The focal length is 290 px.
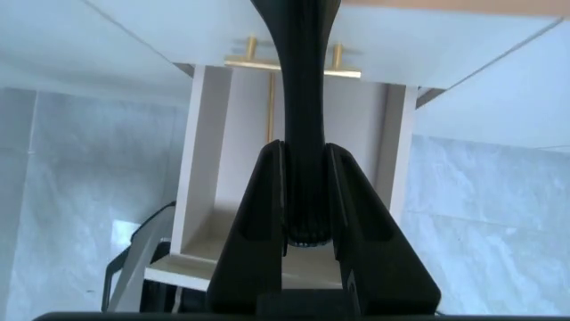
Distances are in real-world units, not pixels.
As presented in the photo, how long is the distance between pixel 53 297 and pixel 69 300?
2.72 inches

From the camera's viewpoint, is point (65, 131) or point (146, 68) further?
point (65, 131)

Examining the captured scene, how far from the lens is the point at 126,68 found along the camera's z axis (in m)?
0.52

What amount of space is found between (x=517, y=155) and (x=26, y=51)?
1241 millimetres

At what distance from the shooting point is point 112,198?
1.04 m

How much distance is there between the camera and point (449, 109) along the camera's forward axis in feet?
1.82

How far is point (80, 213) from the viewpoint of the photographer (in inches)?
42.05

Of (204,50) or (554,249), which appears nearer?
(204,50)

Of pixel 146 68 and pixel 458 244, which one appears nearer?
pixel 146 68

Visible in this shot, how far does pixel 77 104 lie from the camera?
1057 mm

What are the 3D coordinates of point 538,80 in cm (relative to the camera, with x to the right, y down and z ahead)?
(31.6, -9.7, 35.8)

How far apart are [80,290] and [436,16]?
137.8cm

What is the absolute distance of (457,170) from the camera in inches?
35.94

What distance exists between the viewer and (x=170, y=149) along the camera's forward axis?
1005mm

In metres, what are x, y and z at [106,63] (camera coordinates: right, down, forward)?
(-0.304, -0.164, 0.499)

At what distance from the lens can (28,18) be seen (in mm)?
340

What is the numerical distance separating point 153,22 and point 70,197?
3.398 feet

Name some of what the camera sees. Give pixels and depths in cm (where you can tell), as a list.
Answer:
- drawer (200, 178): 52.7 cm
- utensil (298, 72)
